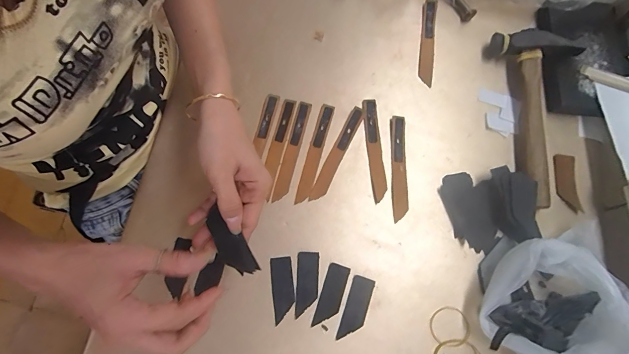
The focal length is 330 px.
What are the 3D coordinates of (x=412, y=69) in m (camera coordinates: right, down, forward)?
(0.122, -0.136, 0.419)

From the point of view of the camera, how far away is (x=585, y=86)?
404mm

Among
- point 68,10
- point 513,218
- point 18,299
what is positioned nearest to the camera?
point 68,10

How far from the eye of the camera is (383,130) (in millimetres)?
398

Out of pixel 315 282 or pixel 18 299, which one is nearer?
pixel 315 282

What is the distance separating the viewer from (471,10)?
1.424ft

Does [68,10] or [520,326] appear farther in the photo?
[520,326]

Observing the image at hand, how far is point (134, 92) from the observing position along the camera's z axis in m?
0.321

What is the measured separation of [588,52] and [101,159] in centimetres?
57.5

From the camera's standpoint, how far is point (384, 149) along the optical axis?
1.289ft

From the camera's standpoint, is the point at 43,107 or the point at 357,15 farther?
the point at 357,15

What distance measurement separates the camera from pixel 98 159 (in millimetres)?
341

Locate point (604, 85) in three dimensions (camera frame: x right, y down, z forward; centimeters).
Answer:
(33.2, -10.6, 39.8)

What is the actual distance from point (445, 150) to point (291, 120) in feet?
0.611

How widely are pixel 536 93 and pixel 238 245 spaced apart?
380 mm

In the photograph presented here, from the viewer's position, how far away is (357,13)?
43.8cm

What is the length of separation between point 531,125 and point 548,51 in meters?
0.089

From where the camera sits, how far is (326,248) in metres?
0.362

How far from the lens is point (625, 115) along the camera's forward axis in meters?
0.391

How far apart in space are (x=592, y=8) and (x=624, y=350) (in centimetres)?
38.8

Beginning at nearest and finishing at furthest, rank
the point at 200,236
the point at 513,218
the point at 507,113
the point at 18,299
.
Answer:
the point at 200,236 < the point at 513,218 < the point at 507,113 < the point at 18,299

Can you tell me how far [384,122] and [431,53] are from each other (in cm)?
11.5

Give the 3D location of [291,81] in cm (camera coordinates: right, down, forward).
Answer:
(-3.0, -11.9, 40.5)
